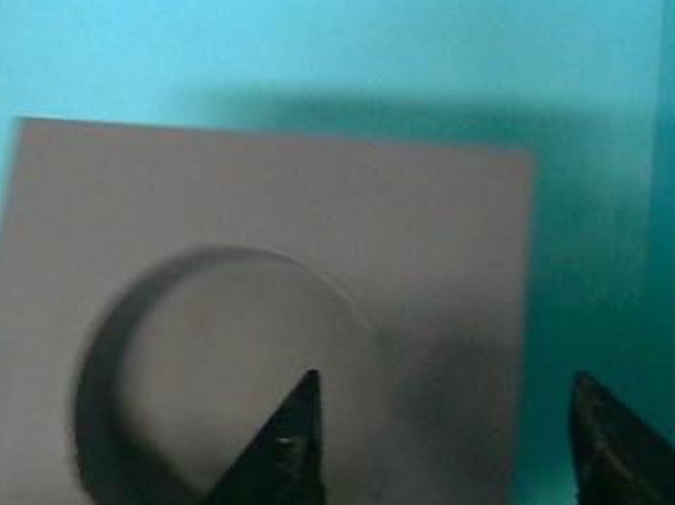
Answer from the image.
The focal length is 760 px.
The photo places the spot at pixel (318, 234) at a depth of 0.118 m.
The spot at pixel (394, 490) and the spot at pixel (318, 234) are 0.040 m apart.
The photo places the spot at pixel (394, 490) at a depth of 0.111 m.
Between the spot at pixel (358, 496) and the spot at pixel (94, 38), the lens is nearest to the spot at pixel (358, 496).
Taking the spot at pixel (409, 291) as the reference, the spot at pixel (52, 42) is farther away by 0.109 m.
